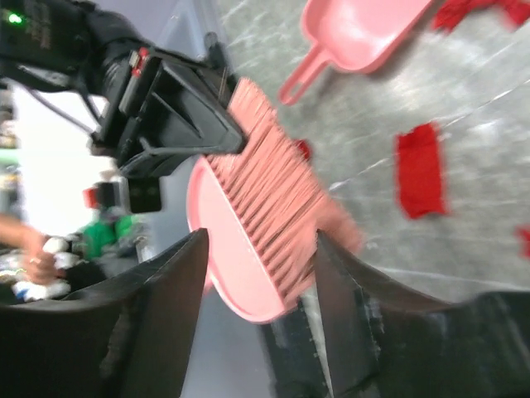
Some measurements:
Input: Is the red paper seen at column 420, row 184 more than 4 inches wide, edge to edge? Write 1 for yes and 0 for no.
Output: 0
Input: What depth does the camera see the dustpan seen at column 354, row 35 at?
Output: 15.5 inches
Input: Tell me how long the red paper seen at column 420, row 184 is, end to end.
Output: 3.5 inches
